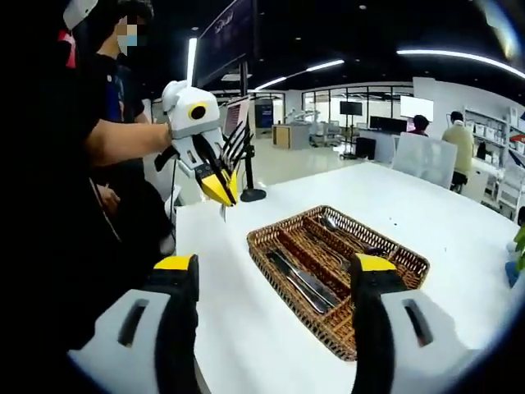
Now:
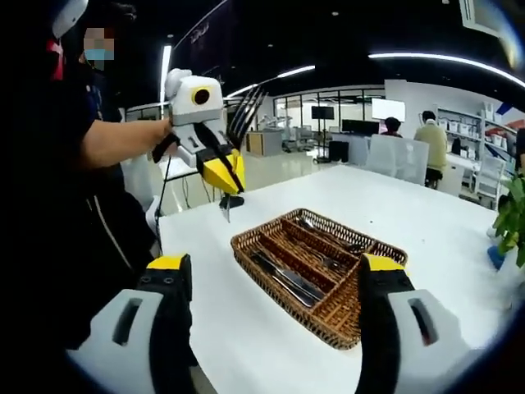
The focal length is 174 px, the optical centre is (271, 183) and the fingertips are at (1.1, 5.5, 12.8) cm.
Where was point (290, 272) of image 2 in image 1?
[306, 274]
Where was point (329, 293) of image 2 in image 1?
[344, 300]
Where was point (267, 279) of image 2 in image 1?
[281, 280]
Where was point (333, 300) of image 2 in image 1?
[347, 307]
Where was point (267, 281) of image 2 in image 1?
[280, 281]
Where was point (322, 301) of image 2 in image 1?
[336, 308]
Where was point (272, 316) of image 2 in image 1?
[282, 320]
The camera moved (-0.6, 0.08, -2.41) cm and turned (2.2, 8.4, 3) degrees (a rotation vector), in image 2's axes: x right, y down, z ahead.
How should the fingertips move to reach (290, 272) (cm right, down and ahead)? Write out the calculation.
Same point in image 1: (306, 274)
Lens distortion: too large to triangulate
Depth by eye ≈ 33.9 cm
Right of the camera ≈ 4.2 cm
Down from the camera ≈ 19.5 cm
Offset = (right, down, depth) - fingertips = (4.2, 19.5, 33.9) - (1.1, 5.5, 12.8) = (3.1, 14.0, 21.1) cm
Would the fingertips close on that exact spot? no
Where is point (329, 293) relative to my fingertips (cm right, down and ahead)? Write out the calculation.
Same point in image 1: (344, 300)
Lens distortion: too large to triangulate
Depth by eye ≈ 23.4 cm
Right of the camera ≈ 9.6 cm
Down from the camera ≈ 18.3 cm
Offset = (right, down, depth) - fingertips = (9.6, 18.3, 23.4) - (1.1, 5.5, 12.8) = (8.5, 12.8, 10.6) cm
Would the fingertips close on that exact spot? no
